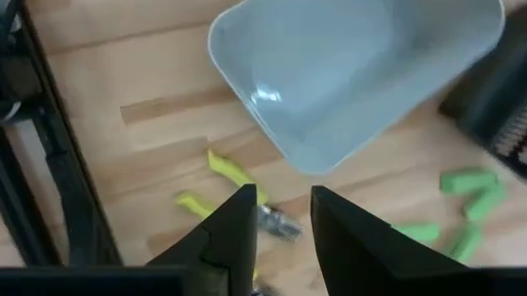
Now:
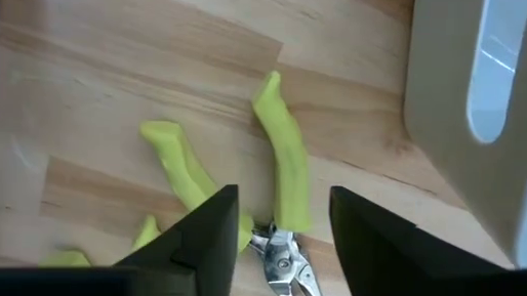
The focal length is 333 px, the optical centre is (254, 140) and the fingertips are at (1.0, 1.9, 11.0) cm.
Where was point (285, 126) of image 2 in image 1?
[227, 166]
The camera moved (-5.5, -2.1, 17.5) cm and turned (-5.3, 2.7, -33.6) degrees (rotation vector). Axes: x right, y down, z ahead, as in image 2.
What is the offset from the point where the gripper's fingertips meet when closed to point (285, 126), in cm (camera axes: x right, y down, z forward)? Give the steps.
In image 1: (227, 166)
Lens distortion: small
Without the rotation = (227, 166) rotated by (5.3, -2.7, 33.6) degrees = (211, 113)
Disparity in x = 211 - 285 = -74 px
Pixels from centre = 211 - 254 = -43 px
Depth = (focal length * move right - pixels from centre * move ahead) / disparity = (333 * (-5.5) - (-43) * 17.5) / (-74) = (-1831.5 - (-752.5)) / (-74) = -1079 / (-74) = 14.6 cm
Right of the camera = (x - centre x) * depth / focal length = (285 - 254) * 14.6 / 333 = 1.4 cm
Down from the camera = (y - centre y) * depth / focal length = (126 - 140) * 14.6 / 333 = -0.6 cm
From the fingertips = (right, down, depth) - fingertips = (1.4, -0.6, 14.6) - (1.0, 1.9, 11.0) = (0.4, -2.5, 3.6) cm
If I closed now, would that point be between the fingertips? no
